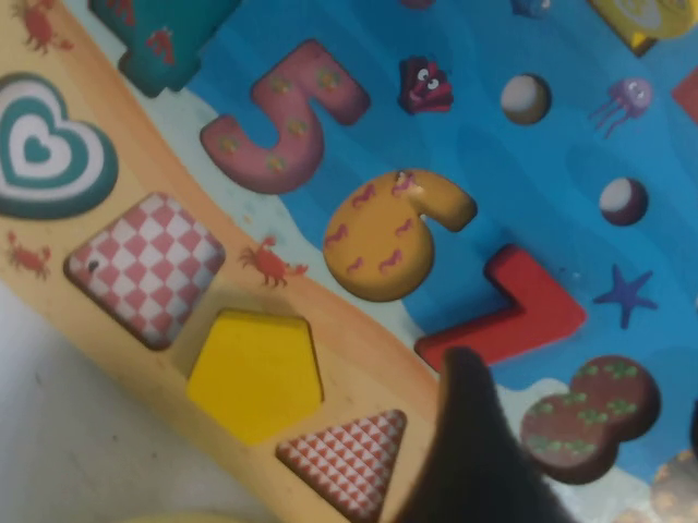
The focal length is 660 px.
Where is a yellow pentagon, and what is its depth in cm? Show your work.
Pixel: (256, 376)
Edge pixels: (249, 444), (263, 314)
Apparent size = √((263 − 249)² + (444 − 314)²) = 131 px
Real size ≈ 3.5 cm
Distance from the camera = focal length × real size / apparent size = 660 × 3.5 / 131 = 17.6 cm
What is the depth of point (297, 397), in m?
0.175
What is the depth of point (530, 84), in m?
0.165
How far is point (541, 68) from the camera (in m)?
0.164
